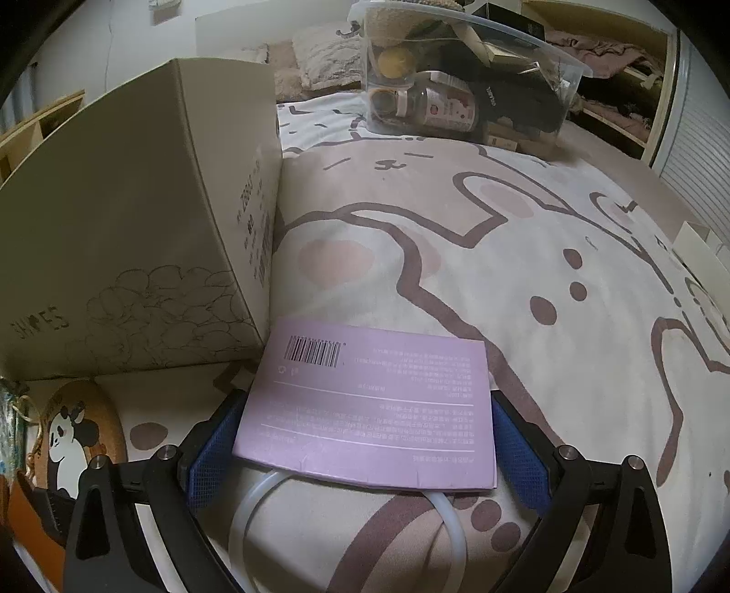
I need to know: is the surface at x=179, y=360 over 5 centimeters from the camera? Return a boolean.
True
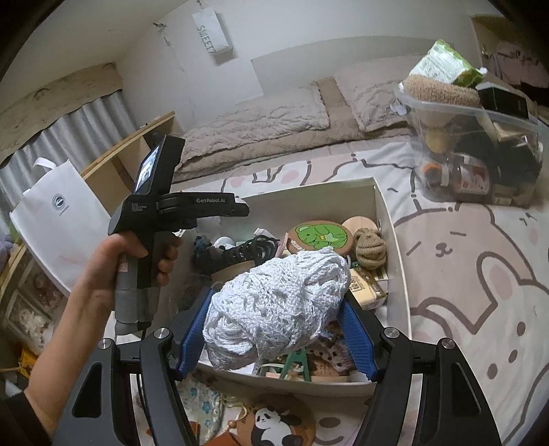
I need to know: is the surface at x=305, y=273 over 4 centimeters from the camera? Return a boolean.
True
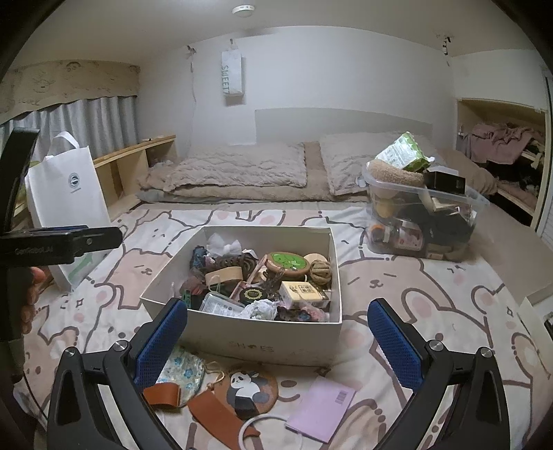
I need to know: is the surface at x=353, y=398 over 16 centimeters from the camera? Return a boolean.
True
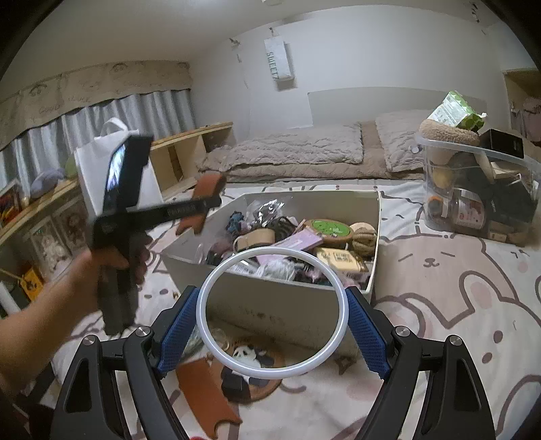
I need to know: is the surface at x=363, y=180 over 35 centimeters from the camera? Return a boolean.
True
